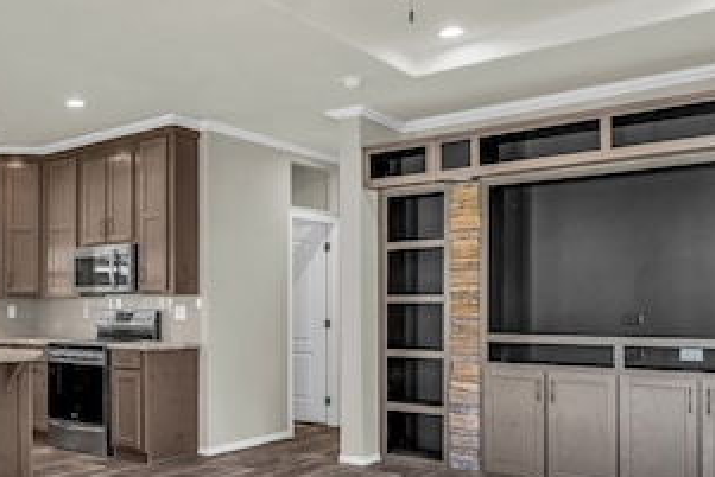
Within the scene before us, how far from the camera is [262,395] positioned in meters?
6.41

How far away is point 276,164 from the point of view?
6846 mm

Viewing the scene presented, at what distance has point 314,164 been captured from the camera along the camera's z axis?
736cm

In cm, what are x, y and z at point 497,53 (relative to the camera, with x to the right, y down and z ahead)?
(79, -109, 480)

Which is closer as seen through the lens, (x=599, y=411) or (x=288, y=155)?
(x=599, y=411)

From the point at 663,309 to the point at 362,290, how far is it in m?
1.99

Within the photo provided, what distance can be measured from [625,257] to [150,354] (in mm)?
3423

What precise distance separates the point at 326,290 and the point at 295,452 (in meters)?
1.98

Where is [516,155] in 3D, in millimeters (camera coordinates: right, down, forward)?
(1111, -594, 5898)

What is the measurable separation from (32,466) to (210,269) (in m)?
2.07

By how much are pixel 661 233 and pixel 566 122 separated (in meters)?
0.97

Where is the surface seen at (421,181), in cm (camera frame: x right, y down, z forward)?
(44, -42, 590)

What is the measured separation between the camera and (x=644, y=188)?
556 cm

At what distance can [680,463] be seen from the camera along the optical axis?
5037mm

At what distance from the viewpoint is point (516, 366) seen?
5.56 metres

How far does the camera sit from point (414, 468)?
5644 mm

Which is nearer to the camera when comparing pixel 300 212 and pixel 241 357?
pixel 241 357

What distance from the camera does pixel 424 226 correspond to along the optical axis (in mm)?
6280

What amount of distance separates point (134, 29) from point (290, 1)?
33.6 inches

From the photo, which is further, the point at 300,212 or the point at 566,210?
the point at 300,212

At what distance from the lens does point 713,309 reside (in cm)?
527
